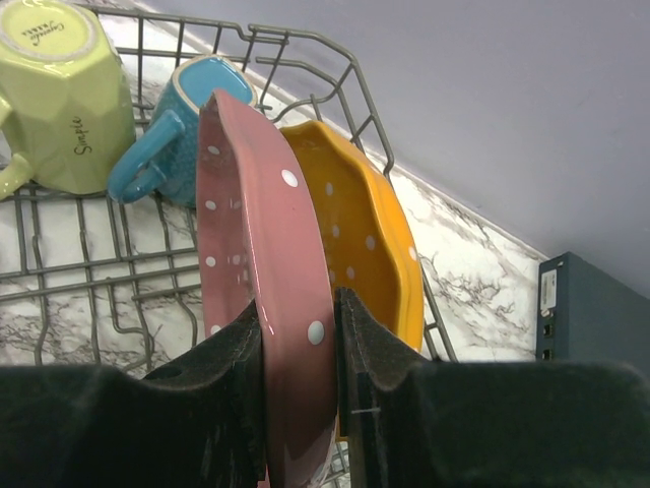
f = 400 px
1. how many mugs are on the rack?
there are two mugs on the rack.
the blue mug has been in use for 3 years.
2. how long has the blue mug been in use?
3 years
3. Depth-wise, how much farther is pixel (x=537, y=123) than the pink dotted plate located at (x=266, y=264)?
Approx. 26.8 centimetres.
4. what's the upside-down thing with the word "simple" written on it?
a light green mug
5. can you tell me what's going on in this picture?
a dark gripper is around a pink polka-dot dish in a wire dish rack, with a yellow dotted dish and a couple of mugs behind it on a marbled surface.
